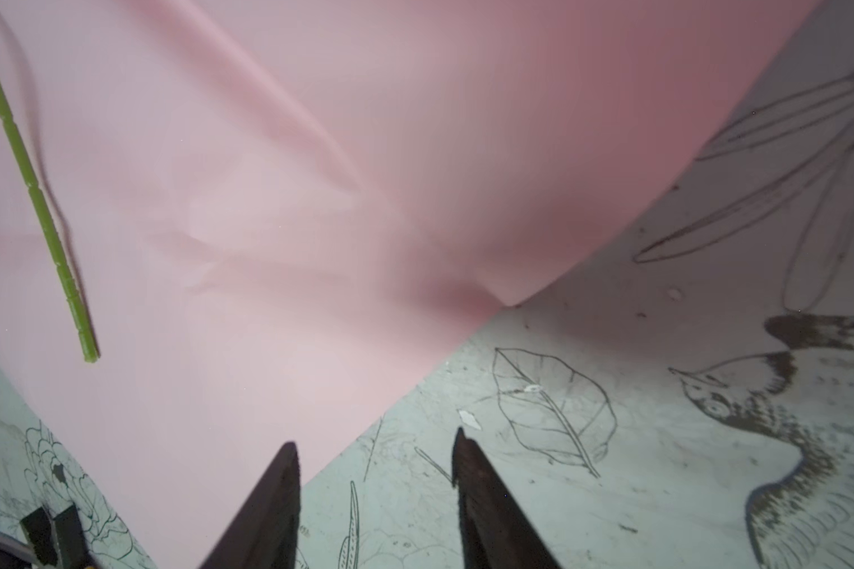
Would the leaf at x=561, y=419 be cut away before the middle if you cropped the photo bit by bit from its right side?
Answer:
yes
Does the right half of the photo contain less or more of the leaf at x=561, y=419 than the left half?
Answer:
more
